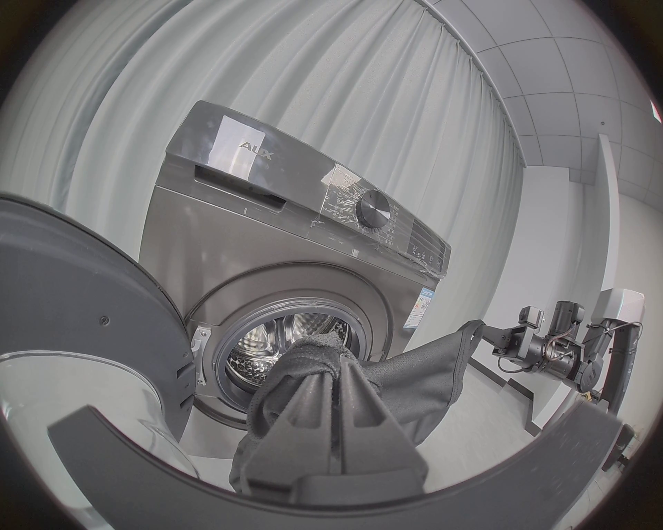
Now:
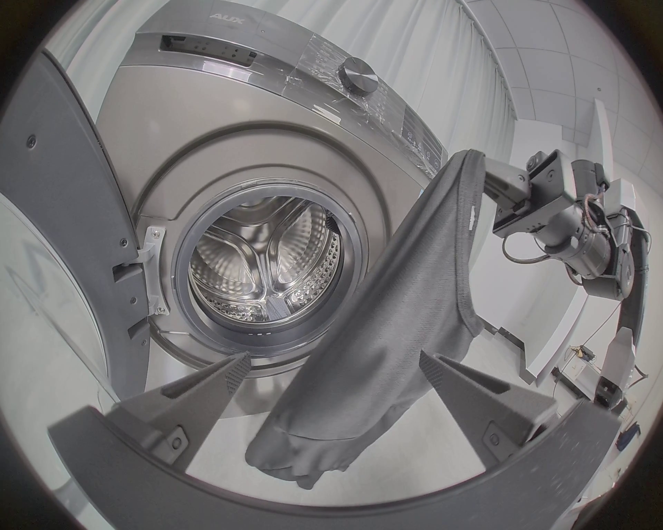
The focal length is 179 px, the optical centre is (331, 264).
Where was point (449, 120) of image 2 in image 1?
[458, 186]
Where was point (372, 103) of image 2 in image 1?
[383, 231]
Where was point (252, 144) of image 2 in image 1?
[284, 276]
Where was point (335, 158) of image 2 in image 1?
[349, 280]
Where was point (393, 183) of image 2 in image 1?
[397, 290]
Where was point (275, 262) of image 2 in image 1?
[289, 328]
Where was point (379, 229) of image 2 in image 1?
[383, 326]
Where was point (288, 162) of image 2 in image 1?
[312, 287]
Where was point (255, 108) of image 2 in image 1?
[287, 249]
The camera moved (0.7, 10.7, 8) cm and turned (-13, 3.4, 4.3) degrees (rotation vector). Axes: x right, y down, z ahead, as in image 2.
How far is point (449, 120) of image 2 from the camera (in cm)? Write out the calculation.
In image 1: (458, 186)
Lens distortion: too large to triangulate
Estimated depth ≈ 78.9 cm
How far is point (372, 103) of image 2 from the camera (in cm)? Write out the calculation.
In image 1: (383, 231)
Lens distortion: too large to triangulate
Estimated depth ≈ 20.3 cm
